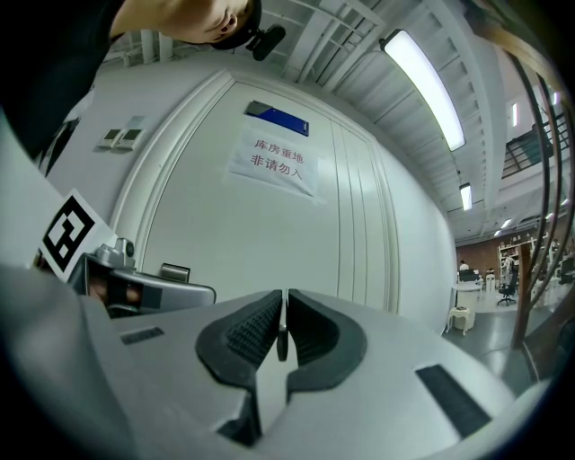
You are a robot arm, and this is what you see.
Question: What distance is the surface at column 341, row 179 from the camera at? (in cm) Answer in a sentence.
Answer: In camera coordinates, the surface at column 341, row 179 has a depth of 55.8 cm.

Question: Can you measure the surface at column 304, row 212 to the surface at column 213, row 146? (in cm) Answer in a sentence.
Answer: The estimated distance from the surface at column 213, row 146 to the surface at column 304, row 212 is 36.3 cm.

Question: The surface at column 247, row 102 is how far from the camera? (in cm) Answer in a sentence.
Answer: The depth at the surface at column 247, row 102 is 46.6 cm.

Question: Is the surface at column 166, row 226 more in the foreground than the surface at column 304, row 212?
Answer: Yes.

